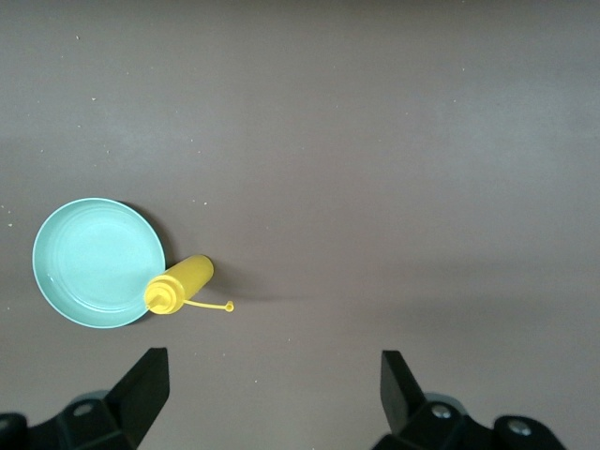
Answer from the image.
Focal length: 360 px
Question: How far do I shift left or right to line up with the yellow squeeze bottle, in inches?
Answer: left by 5.3

